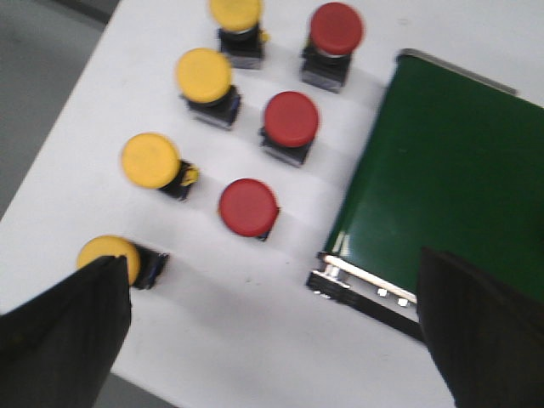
**Teleop here, how wide is the yellow button at (150,157) so I can set the jaws? Use a full sentence.**
The span of the yellow button at (150,157) from edge to edge is 3.6 centimeters.

**How much distance separates the camera from the yellow button at (150,157)? Use a full sentence.**
From the look of it, the yellow button at (150,157) is 26.9 centimeters from the camera.

